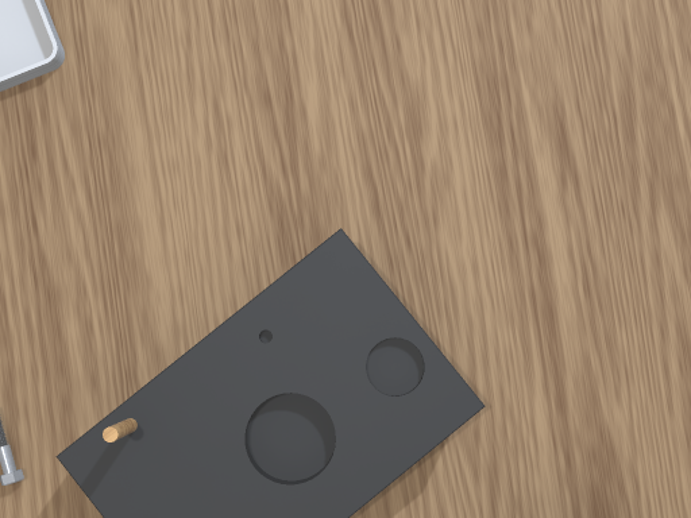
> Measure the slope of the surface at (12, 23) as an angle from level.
0 deg.
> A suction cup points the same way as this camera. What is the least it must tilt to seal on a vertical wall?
86 deg.
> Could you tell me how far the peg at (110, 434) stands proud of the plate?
2.8 cm.
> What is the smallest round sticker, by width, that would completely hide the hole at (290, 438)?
3.1 cm.
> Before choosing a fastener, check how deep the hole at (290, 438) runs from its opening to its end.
0.8 cm.
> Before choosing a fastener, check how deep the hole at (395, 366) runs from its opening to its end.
0.4 cm.
